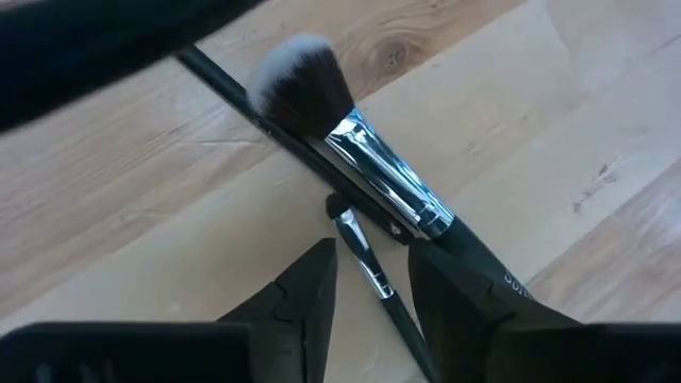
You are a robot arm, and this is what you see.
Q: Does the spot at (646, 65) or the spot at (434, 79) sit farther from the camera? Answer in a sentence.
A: The spot at (646, 65) is farther.
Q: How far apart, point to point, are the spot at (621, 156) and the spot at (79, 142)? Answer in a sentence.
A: That's roughly 18.5 cm.
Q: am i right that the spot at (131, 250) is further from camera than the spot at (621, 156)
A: no
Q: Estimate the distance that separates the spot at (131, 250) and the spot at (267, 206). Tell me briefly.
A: Estimated: 3.9 cm.
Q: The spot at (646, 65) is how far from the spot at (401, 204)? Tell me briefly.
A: 11.9 cm
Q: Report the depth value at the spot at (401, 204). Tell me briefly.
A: 10.8 cm, roughly.
